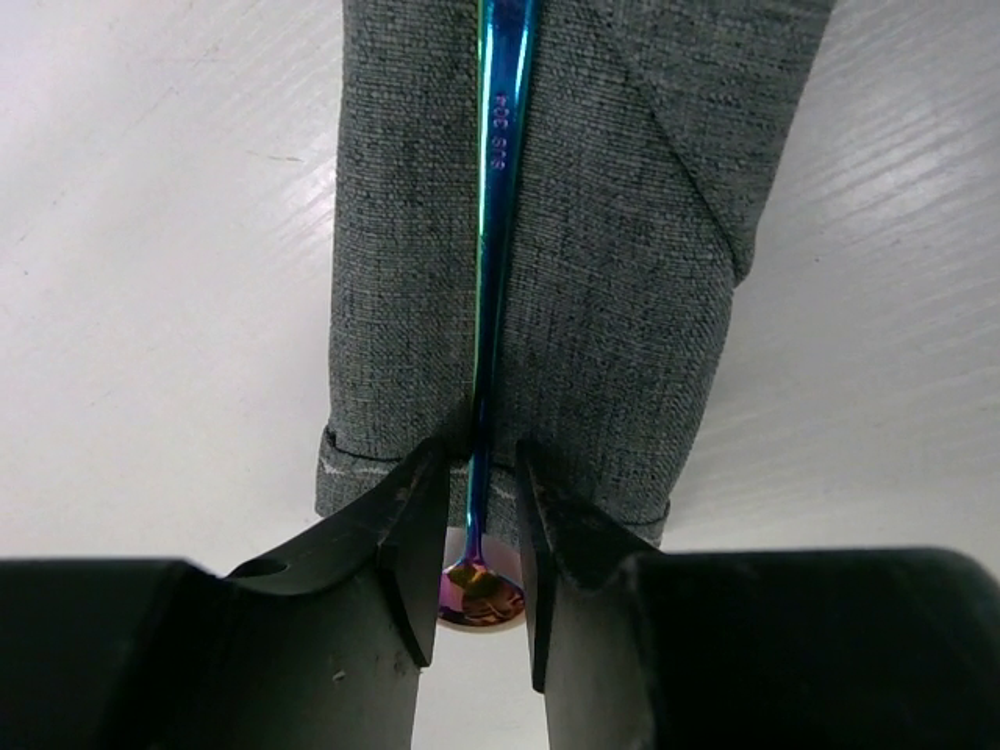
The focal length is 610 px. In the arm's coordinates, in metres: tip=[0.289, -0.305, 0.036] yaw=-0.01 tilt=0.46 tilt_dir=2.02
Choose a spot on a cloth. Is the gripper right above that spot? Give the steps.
Cloth: at (661, 105)
Spot straight below the gripper: (488, 431)
Offset right in the picture ≈ 0.035 m
Offset up in the picture ≈ 0.077 m
Picture right, in the arm's axes = (cos(yaw), sin(yaw)) = (cos(-0.01), sin(-0.01)) = (1.000, -0.010)
Picture up, in the arm's axes = (-sin(yaw), cos(yaw)) = (0.010, 1.000)
Move = offset right · picture right + offset up · picture up = 0.035 · (1.000, -0.010) + 0.077 · (0.010, 1.000) = (0.036, 0.077) m
Goal = tip + move = (0.289, -0.305) + (0.036, 0.077) = (0.325, -0.228) m
Distance to move = √(0.036² + 0.077²) = 0.085 m
Lined up (within 0.02 m)? 0.085 ≥ 0.02, so no
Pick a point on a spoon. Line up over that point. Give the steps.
Spoon: at (511, 35)
Spot straight below the gripper: (488, 431)
Offset right in the picture ≈ 0.007 m
Offset up in the picture ≈ 0.089 m
Picture right, in the arm's axes = (cos(yaw), sin(yaw)) = (cos(-0.01), sin(-0.01)) = (1.000, -0.010)
Picture up, in the arm's axes = (-sin(yaw), cos(yaw)) = (0.010, 1.000)
Move = offset right · picture right + offset up · picture up = 0.007 · (1.000, -0.010) + 0.089 · (0.010, 1.000) = (0.008, 0.089) m
Goal = tip + move = (0.289, -0.305) + (0.008, 0.089) = (0.297, -0.216) m
Distance to move = √(0.008² + 0.089²) = 0.089 m
Lined up to begin with (within 0.02 m)? 0.089 ≥ 0.02, so no
